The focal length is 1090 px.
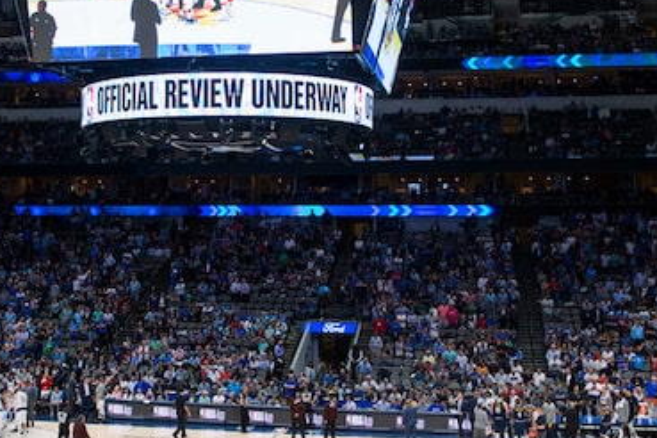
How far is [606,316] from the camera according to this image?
38.5 m

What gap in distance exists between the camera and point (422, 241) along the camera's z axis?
148ft

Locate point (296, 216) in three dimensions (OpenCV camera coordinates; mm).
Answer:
(-1430, -121, 48082)

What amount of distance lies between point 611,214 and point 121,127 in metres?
25.4

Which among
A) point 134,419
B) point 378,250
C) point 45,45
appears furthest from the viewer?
point 378,250

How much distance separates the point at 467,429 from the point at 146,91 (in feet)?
43.7

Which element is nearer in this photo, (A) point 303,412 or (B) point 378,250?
(A) point 303,412

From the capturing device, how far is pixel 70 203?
160 feet

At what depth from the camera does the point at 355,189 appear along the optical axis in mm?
50581

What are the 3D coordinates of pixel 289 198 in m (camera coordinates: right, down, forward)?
(-1.70, -0.88, 46.79)

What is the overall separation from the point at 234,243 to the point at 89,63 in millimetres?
20323

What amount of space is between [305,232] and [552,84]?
44.3 feet

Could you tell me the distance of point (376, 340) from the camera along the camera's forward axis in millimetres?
37915

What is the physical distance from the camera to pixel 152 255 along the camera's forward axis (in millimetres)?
45588

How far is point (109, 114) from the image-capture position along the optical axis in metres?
26.4

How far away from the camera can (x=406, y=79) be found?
5123cm

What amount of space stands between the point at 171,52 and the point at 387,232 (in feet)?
76.0

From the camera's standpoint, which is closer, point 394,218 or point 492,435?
point 492,435

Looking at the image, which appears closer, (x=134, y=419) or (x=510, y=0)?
(x=134, y=419)

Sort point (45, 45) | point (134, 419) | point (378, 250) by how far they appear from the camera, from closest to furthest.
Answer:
point (45, 45) < point (134, 419) < point (378, 250)

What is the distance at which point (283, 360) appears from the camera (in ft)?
122

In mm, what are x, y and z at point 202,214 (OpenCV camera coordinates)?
(-5650, -199, 48395)

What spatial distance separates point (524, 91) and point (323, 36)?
86.9 ft
